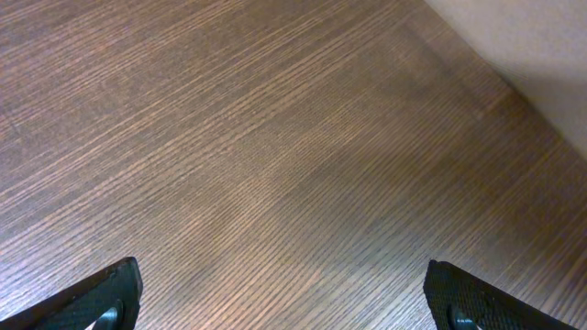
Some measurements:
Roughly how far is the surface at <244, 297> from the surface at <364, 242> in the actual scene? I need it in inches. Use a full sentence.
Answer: The Euclidean distance from the surface at <244, 297> to the surface at <364, 242> measures 3.4 inches.
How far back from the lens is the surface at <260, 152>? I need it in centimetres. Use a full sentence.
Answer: Measured from the camera, the surface at <260, 152> is 20.9 centimetres away.
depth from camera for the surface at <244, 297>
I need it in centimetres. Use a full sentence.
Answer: The distance from the camera to the surface at <244, 297> is 18.2 centimetres.
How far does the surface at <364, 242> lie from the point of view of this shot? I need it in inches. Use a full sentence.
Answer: The depth of the surface at <364, 242> is 7.9 inches.
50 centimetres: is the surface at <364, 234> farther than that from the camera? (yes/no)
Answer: No
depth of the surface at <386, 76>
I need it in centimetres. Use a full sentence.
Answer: The camera is separated from the surface at <386, 76> by 24.1 centimetres.
